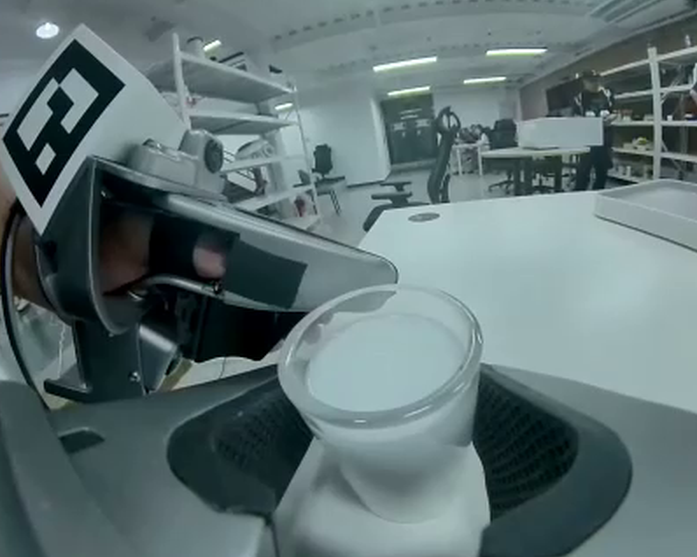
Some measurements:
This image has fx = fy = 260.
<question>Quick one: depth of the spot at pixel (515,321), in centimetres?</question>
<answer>18.1</answer>
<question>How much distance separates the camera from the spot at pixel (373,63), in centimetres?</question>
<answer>433.5</answer>
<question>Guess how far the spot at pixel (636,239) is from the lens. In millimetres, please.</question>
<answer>204</answer>
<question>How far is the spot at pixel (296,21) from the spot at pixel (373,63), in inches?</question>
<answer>91.1</answer>
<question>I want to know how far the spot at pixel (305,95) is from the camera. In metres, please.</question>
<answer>5.651</answer>
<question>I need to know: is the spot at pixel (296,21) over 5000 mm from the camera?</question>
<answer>no</answer>
